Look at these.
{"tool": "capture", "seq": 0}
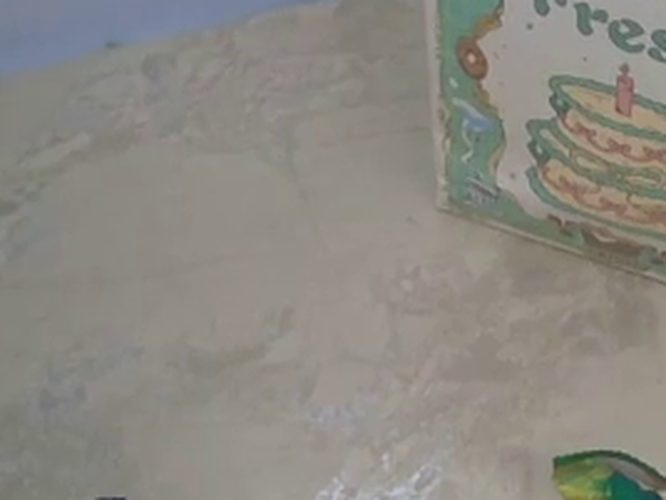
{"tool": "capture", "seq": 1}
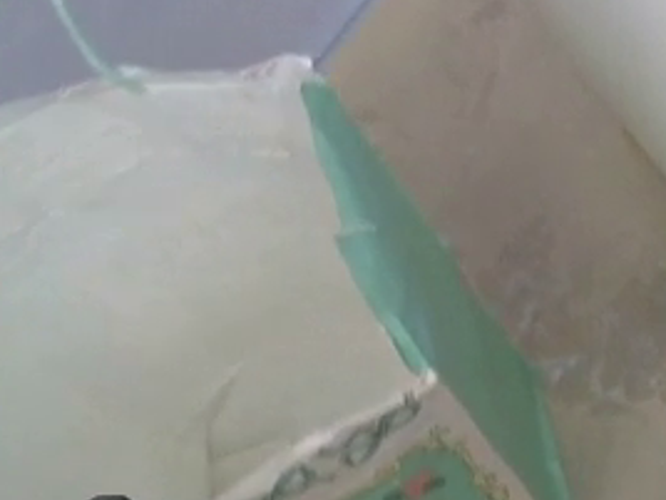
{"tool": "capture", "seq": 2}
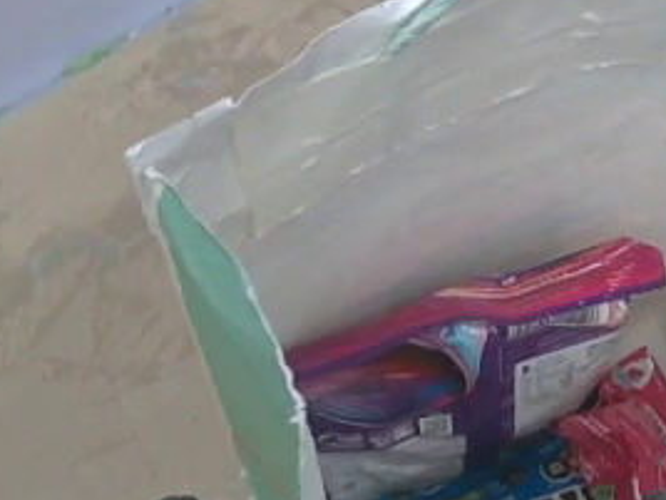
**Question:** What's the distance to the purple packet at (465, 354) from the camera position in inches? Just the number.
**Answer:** 12.4

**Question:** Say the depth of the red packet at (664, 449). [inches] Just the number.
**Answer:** 15.0

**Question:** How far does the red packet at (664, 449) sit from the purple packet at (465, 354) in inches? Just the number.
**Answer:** 4.8

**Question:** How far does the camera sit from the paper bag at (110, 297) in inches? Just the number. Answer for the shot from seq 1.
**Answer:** 17.4

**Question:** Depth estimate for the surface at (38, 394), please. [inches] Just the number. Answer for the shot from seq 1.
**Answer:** 17.1

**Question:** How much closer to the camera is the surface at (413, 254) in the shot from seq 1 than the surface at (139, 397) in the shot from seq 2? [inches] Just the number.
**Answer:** 5.2

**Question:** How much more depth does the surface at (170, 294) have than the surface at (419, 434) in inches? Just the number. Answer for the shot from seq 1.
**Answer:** 7.6

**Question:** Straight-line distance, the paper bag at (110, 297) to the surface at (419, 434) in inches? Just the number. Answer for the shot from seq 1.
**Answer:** 8.5

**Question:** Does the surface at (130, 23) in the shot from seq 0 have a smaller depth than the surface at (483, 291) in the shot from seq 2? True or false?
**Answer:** false

